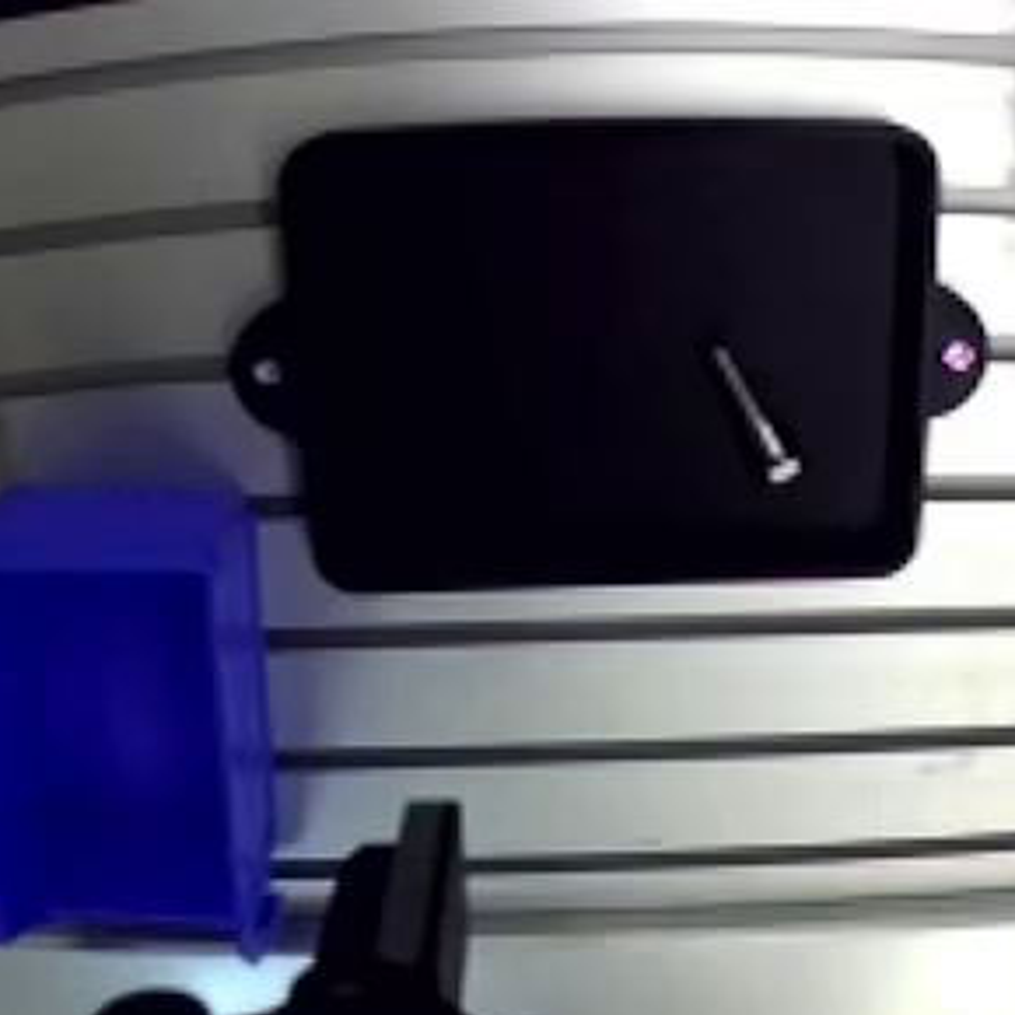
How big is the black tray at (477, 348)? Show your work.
Physical span ~ 24.3 cm
Edge pixels: (228, 365), (984, 338)
Span in pixels = sqrt((984 - 228)**2 + (365 - 338)**2) = 756 px
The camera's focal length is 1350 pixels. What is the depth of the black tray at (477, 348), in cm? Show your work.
Distance from the camera = focal length * physical span / span in pixels = 1350 * 24.3 / 756 = 43.4 cm
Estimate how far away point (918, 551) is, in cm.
45.7
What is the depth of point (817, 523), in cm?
44.2
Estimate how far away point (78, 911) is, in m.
0.48
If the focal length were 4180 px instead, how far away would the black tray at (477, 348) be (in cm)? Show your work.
Distance from the camera = focal length * physical span / span in pixels = 4180 * 24.3 / 756 = 134.4 cm
